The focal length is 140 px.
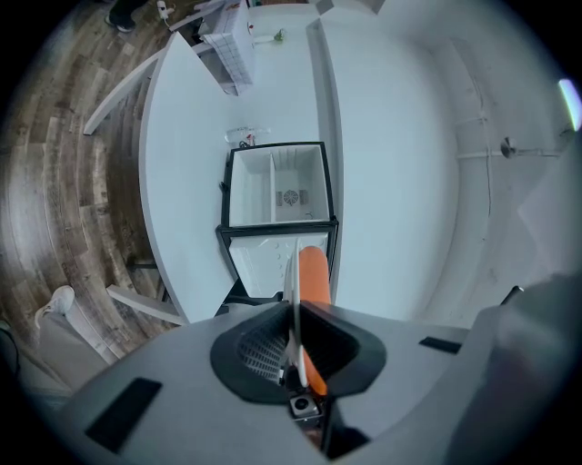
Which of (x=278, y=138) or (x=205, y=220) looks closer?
(x=205, y=220)

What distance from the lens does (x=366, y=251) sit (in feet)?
3.78

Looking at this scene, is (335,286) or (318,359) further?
(335,286)

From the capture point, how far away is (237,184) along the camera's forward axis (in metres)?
0.62

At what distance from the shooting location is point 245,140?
0.60 m

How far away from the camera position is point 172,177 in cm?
28.4

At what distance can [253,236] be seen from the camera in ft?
1.65

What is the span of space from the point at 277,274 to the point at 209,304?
0.30m

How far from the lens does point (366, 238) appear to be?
1.12 meters

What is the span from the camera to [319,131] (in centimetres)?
99.7

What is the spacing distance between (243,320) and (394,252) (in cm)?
150.0

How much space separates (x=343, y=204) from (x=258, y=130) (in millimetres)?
806

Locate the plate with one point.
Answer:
(292, 272)

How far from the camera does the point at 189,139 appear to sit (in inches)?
12.85

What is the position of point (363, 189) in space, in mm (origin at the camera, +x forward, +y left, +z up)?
(1024, -584, 359)

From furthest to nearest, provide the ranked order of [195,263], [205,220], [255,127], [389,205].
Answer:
[389,205], [255,127], [205,220], [195,263]

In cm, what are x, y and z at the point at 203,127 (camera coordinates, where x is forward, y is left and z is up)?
(38.1, 32.8, 39.2)

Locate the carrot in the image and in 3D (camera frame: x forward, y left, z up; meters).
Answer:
(314,272), at (0.146, -0.024, -0.043)

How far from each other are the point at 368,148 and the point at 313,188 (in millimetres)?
706
